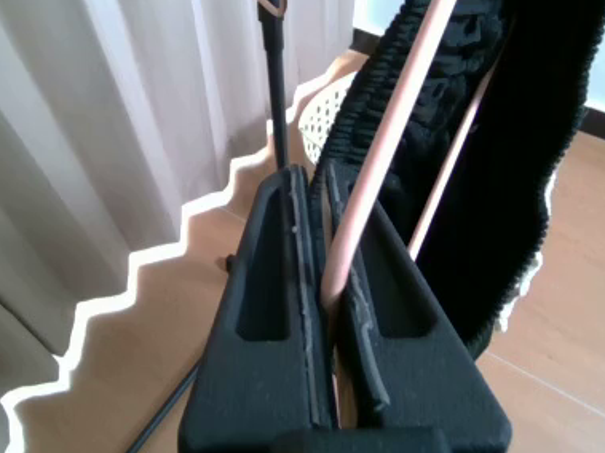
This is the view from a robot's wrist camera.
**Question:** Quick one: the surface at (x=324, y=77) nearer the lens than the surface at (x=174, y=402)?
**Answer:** no

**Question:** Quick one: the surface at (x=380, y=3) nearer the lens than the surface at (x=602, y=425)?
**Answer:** no

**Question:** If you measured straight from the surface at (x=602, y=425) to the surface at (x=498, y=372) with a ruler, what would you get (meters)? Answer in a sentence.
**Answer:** The direct distance between the surface at (x=602, y=425) and the surface at (x=498, y=372) works out to 0.23 m.

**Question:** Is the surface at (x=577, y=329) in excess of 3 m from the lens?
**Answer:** no

